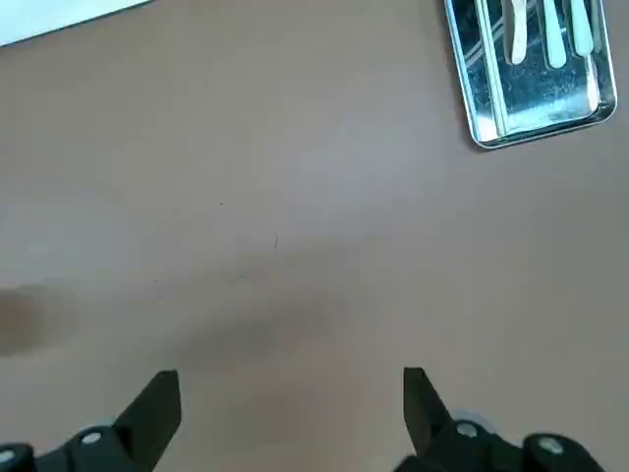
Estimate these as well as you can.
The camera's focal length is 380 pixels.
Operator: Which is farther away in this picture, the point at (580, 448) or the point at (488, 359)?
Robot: the point at (488, 359)
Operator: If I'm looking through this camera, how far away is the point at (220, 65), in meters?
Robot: 0.531 meters
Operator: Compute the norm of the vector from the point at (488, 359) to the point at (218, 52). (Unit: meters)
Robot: 0.588 meters
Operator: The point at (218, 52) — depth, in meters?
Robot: 0.530 meters
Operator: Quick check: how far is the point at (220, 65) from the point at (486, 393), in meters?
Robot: 0.612 meters
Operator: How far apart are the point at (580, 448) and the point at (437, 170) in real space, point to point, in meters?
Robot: 0.484 meters
